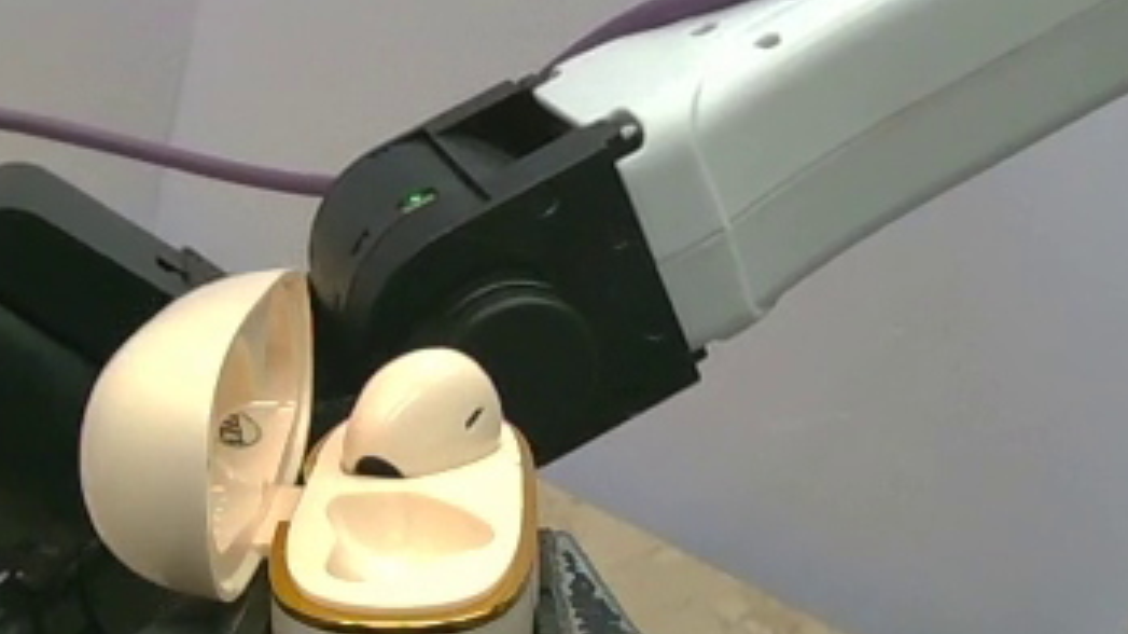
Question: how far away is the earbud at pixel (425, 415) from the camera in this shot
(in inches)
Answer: ~4.8 in

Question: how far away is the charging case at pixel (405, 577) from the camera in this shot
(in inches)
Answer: ~4.1 in

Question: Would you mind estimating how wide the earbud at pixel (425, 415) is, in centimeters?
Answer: ~1.5 cm

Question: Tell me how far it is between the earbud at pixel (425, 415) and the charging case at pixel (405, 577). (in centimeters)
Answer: ~2.3 cm

